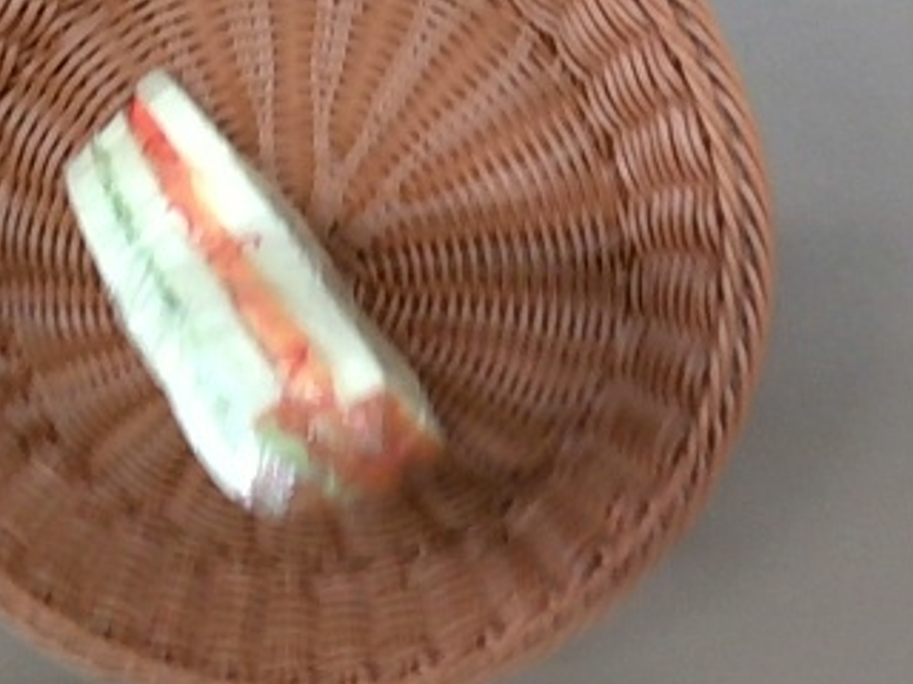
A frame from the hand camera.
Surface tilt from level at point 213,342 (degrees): 50
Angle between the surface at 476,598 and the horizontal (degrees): 57
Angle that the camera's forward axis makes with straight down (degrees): 15
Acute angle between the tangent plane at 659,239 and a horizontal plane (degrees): 56
